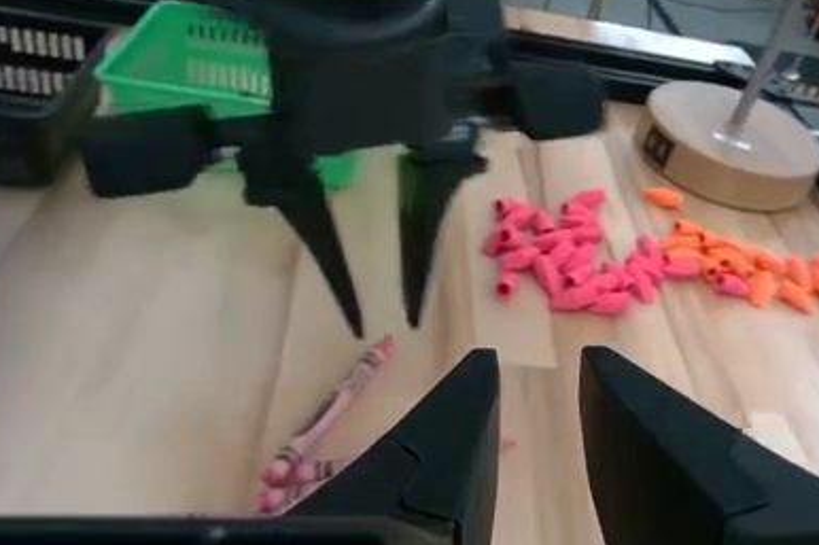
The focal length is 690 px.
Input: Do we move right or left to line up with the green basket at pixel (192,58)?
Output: Left.
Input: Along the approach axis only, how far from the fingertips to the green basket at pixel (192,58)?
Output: About 0.39 metres.
